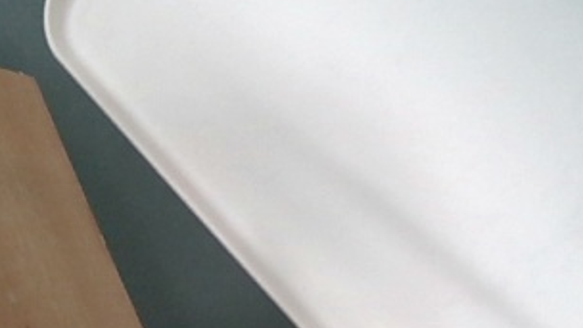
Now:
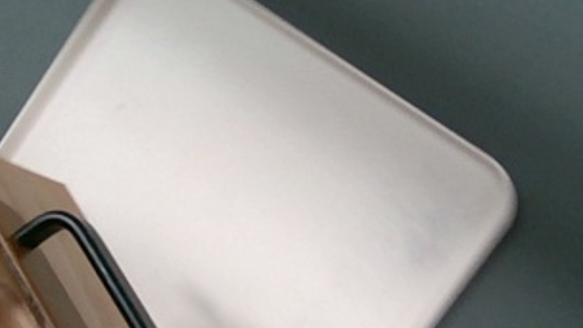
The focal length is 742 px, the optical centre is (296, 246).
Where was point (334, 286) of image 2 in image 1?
[570, 235]
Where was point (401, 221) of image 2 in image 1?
out of view
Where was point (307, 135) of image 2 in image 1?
out of view
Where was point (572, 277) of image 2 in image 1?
out of view
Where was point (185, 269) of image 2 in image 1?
[327, 174]
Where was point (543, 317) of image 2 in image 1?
out of view
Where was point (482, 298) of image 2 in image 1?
out of view
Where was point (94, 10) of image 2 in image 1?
out of view
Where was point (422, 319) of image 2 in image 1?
out of view
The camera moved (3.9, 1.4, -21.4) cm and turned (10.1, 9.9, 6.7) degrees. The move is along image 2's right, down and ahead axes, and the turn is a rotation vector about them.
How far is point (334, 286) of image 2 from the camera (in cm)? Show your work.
Match in image 1: (570, 235)
Lens distortion: small
Without the rotation = (570, 235) rotated by (-10.1, -9.9, -6.7) degrees = (438, 341)
Disparity in x = 438 - 334 = 104 px
Pixels from centre = 438 - 296 = 142 px
Depth = (focal length * move right - pixels from centre * move ahead) / disparity = (742 * 3.9 - 142 * (-21.4)) / 104 = (2893.8 - (-3038.8)) / 104 = 5932.6 / 104 = 57.0 cm
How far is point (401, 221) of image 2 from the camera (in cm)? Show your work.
Match in image 1: out of view, so can't triangulate
Depth ~ 55.7 cm
